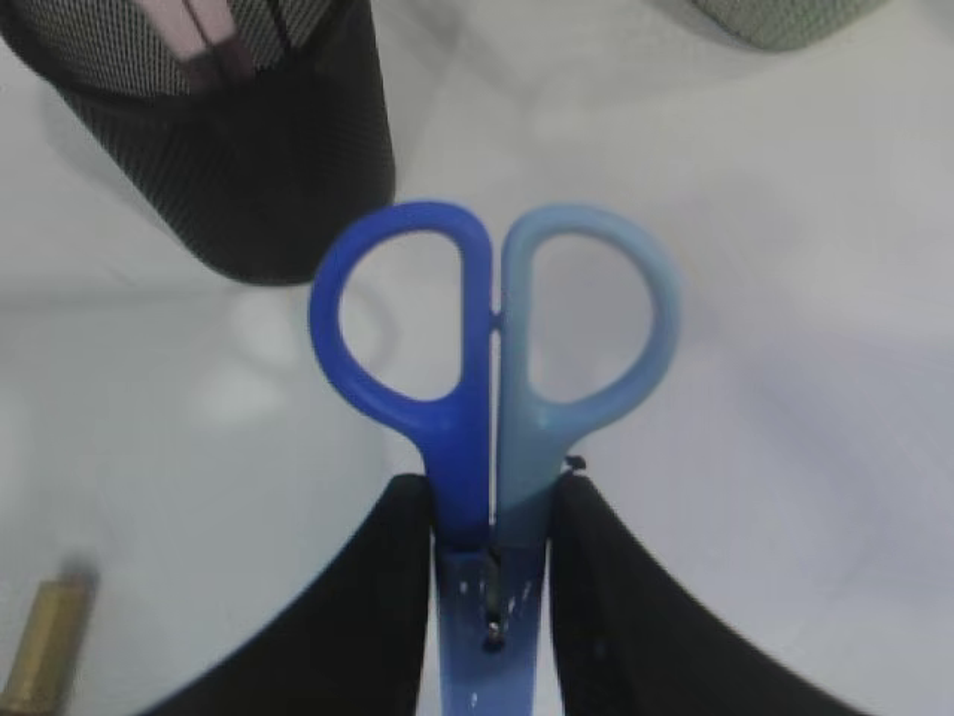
Camera-to-blue scissors range?
[A] 5.3 cm [B] 11.6 cm [C] 25.3 cm
B
